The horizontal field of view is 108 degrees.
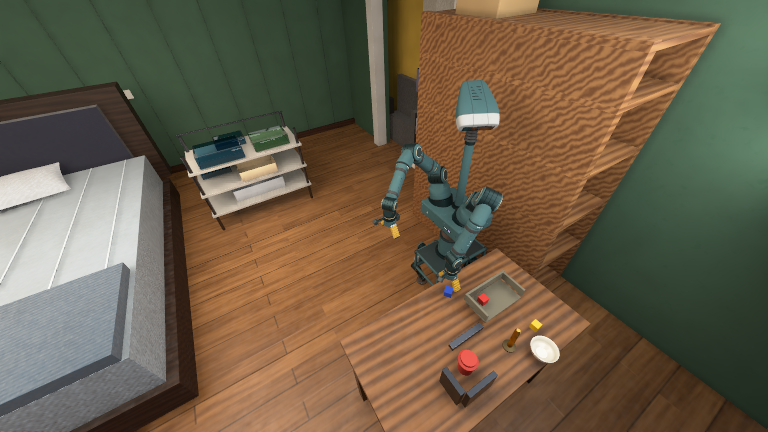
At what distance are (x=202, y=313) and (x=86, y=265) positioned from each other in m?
0.83

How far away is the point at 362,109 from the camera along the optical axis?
4.71 metres

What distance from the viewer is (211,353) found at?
2.12m

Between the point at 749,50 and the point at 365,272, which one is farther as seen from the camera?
the point at 365,272

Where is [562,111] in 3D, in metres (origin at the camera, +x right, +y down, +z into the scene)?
(0.902, -0.528, 1.415)

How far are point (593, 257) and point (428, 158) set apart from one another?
1628mm

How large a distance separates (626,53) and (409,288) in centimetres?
202.6

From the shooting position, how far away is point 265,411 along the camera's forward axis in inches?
72.06

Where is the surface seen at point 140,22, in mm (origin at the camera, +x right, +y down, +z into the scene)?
(-2717, -2159, 3125)

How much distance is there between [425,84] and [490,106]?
0.99 meters

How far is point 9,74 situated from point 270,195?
2812mm

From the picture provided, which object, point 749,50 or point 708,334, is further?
point 708,334

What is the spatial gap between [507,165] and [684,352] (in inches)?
69.22

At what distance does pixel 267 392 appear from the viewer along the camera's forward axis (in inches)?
75.30

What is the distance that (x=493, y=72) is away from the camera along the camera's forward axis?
166.7 centimetres

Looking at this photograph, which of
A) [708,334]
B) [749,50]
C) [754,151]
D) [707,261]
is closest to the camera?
[749,50]

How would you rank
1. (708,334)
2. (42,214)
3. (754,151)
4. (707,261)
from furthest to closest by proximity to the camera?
1. (42,214)
2. (708,334)
3. (707,261)
4. (754,151)

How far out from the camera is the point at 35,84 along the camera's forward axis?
297.9 cm

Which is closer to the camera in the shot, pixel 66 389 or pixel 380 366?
pixel 380 366

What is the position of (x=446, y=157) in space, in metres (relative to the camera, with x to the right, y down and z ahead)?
(0.521, -0.487, 2.334)

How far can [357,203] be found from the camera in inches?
134.40

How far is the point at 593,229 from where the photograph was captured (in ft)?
6.95

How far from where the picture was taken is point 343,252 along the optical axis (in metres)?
2.83
